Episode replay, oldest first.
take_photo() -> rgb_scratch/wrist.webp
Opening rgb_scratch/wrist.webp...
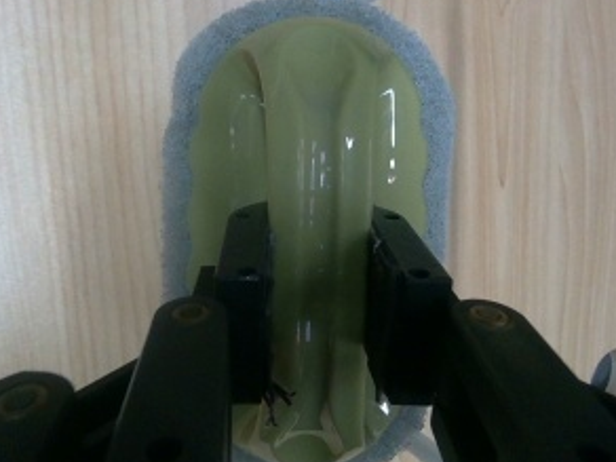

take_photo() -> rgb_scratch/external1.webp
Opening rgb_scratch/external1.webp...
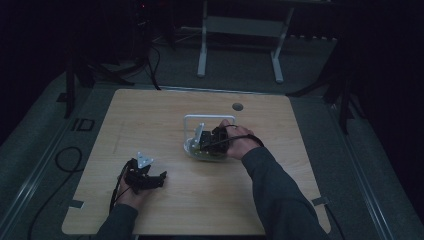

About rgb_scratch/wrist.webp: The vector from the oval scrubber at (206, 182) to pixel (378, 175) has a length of 3.9 centimeters.
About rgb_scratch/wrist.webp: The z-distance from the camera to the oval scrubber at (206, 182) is 10.0 centimeters.
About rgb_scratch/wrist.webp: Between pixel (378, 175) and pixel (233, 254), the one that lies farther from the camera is pixel (378, 175).
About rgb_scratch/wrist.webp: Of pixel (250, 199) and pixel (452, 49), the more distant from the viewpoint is pixel (452, 49).
